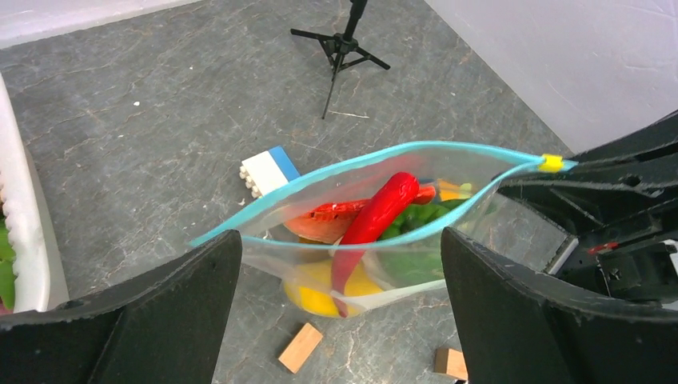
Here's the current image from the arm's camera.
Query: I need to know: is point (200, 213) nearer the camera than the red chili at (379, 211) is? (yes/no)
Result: no
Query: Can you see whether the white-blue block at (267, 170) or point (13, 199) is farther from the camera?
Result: the white-blue block at (267, 170)
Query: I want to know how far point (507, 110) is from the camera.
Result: approx. 69.4 cm
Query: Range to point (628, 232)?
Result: approx. 23.4 cm
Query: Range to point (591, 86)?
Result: approx. 64.8 cm
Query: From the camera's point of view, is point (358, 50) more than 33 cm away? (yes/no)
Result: yes
